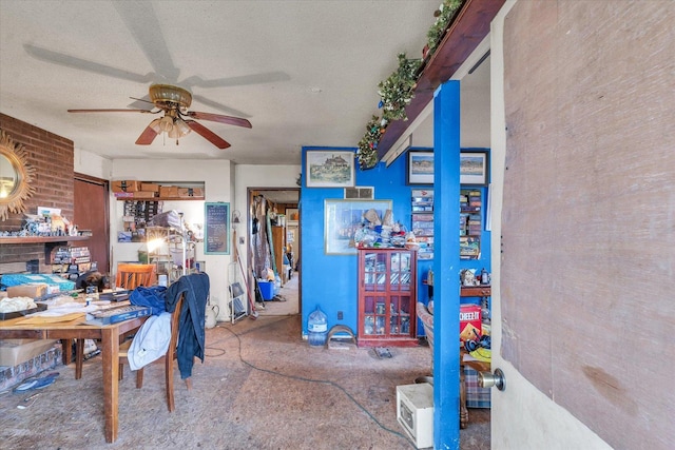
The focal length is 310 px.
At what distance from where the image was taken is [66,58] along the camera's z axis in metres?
2.03

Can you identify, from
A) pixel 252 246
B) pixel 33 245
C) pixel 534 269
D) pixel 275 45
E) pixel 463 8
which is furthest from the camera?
pixel 252 246

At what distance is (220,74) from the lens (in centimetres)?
223

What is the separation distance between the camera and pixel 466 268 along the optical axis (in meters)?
4.31

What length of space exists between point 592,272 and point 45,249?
4.78 metres

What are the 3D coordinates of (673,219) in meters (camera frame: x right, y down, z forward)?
(0.55, -0.01, 0.51)

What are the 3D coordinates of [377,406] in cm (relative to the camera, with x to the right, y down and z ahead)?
(32, 147, 252)

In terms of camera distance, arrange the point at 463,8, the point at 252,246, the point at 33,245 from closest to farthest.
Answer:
1. the point at 463,8
2. the point at 33,245
3. the point at 252,246

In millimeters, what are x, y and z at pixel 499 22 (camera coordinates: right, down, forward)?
(565, -707, 1084)

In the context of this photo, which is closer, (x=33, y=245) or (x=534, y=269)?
(x=534, y=269)

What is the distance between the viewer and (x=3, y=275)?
2984 mm

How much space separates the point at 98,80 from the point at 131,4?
3.42 feet

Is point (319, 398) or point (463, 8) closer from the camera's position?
point (463, 8)

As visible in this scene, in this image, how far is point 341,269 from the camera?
4191 millimetres

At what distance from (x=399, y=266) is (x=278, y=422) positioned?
7.29 ft

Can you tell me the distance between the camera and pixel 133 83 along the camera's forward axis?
2.35 meters

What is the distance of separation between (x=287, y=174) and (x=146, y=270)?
251cm

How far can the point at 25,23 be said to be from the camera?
5.58ft

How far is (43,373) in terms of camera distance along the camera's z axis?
121 inches

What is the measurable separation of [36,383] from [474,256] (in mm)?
4957

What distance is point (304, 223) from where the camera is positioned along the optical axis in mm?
4180

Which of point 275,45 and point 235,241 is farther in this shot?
point 235,241

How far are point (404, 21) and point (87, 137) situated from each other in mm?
3926
